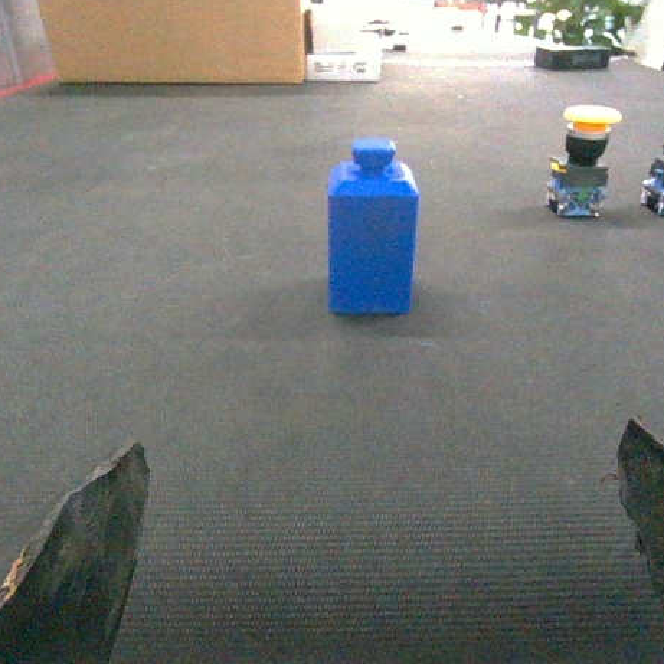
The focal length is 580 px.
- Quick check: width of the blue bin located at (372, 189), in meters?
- 0.045 m
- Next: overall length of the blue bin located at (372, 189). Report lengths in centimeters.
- 9.3 cm
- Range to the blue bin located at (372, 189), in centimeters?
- 29.3 cm
